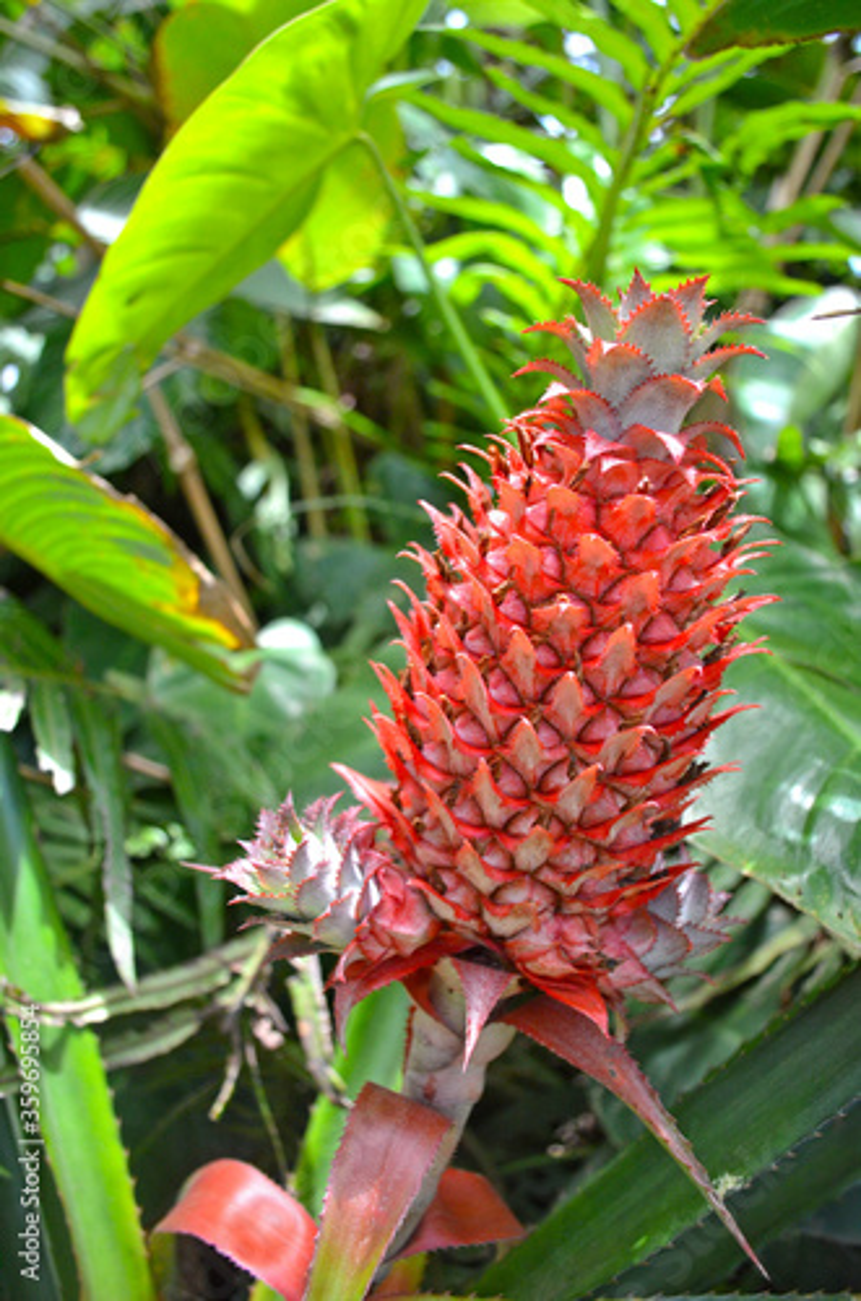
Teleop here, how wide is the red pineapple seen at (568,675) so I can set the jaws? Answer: Around 8.6cm.
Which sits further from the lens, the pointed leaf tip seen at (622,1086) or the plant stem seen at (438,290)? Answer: The plant stem.
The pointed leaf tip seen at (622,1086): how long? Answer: Around 9.3cm.
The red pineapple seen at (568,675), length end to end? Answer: Around 17.9cm.
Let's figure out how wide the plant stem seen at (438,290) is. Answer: Around 0.5cm.
